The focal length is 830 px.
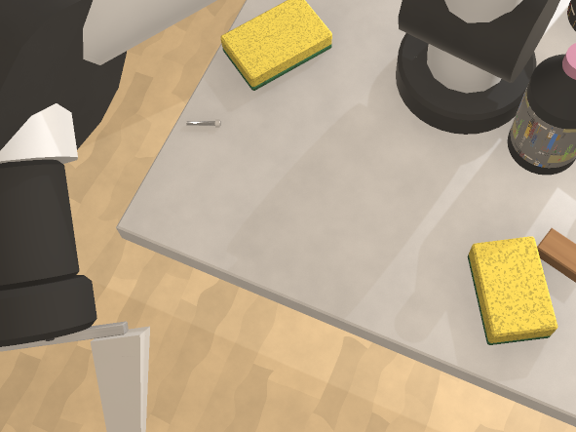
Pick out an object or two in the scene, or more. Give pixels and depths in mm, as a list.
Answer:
- bottle (554, 113): 716 mm
- block (563, 255): 755 mm
- sponge (512, 291): 730 mm

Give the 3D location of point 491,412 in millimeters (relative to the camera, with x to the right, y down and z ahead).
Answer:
(384, 371, 1567)

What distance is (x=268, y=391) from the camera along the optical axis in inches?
63.04

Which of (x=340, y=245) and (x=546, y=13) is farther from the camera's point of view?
(x=340, y=245)

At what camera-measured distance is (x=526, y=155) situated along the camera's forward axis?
31.13 inches

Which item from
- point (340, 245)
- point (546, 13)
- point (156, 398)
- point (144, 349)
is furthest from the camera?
point (156, 398)

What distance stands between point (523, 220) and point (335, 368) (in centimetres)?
88.6

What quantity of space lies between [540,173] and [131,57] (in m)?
1.331

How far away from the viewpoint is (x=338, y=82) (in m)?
0.861

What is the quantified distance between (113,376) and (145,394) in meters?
0.027

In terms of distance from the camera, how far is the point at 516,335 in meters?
0.720

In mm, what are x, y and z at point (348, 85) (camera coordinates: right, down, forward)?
(63, -135, 860)

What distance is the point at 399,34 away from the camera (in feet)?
2.897

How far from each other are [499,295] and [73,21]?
1.489 feet

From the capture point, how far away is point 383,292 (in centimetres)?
76.5

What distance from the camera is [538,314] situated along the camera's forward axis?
0.720 m

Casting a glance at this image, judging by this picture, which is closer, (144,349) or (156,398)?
(144,349)

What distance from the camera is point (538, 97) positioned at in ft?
2.368
